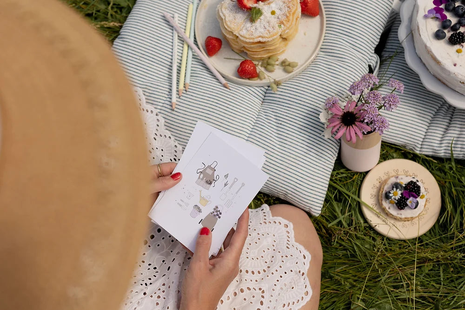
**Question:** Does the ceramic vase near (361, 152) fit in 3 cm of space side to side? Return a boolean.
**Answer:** False

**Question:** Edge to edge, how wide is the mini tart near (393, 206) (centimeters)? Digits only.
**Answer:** 8.4

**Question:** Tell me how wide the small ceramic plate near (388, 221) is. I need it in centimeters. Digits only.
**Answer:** 14.4

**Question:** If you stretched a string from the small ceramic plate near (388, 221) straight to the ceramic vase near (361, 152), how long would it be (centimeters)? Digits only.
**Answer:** 14.3

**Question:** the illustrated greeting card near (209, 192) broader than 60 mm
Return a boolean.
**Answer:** True

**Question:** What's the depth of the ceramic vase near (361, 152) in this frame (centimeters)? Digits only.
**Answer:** 94.6

